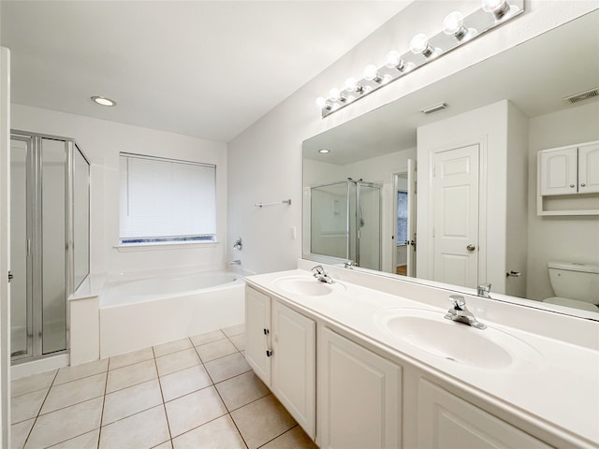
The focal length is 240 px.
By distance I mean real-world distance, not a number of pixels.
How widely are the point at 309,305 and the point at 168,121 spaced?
2.82m

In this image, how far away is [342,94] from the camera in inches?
66.6

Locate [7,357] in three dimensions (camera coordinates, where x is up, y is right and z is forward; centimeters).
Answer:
(-57, -125, 101)

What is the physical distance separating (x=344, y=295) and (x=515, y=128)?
43.6 inches

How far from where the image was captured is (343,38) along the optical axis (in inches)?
61.1

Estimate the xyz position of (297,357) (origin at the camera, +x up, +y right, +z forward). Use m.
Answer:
(-0.69, -0.01, 1.22)

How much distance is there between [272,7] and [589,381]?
2.01 meters

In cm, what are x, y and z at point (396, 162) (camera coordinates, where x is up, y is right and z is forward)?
(37, 58, 140)

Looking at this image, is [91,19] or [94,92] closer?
[91,19]

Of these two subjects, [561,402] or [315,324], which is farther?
[315,324]

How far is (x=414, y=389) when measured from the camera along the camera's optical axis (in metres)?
0.73

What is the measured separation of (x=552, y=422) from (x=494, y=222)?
77 centimetres

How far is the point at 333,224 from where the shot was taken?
1.91m

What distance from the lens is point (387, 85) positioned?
144 centimetres

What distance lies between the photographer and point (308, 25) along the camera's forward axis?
4.78 feet

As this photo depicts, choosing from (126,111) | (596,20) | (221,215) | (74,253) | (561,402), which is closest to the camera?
(561,402)

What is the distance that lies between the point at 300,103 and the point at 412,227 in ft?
5.01

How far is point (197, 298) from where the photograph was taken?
7.96 feet

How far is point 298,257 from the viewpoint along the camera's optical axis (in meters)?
2.20

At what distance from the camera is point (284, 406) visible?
141cm

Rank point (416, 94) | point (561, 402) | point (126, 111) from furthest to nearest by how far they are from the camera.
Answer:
point (126, 111)
point (416, 94)
point (561, 402)

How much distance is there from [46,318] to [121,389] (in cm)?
99

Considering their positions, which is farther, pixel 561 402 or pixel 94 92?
pixel 94 92
